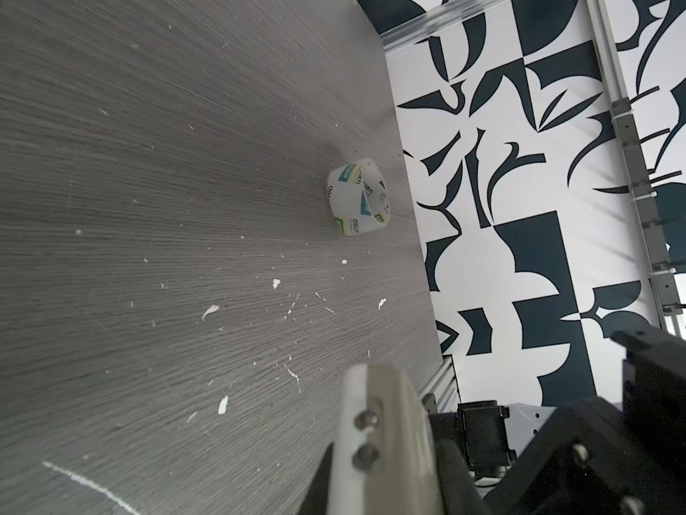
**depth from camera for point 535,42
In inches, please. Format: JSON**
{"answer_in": 29.3}

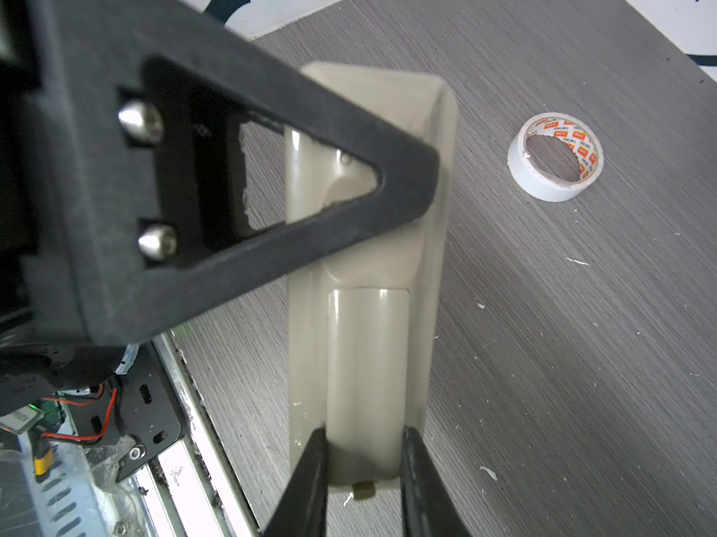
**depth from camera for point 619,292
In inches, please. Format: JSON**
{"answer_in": 11.9}

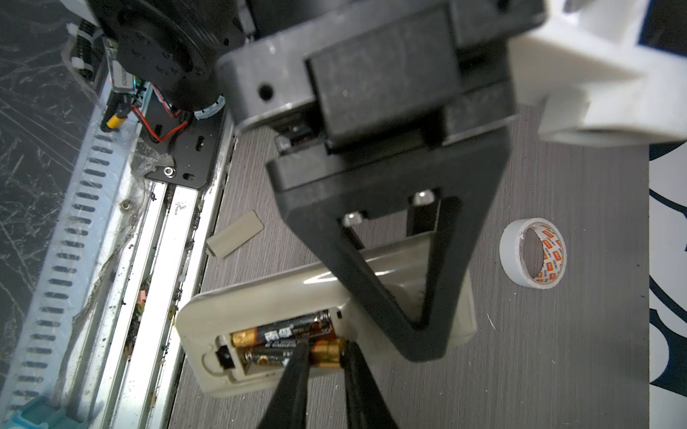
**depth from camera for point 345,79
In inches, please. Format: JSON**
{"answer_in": 1.9}

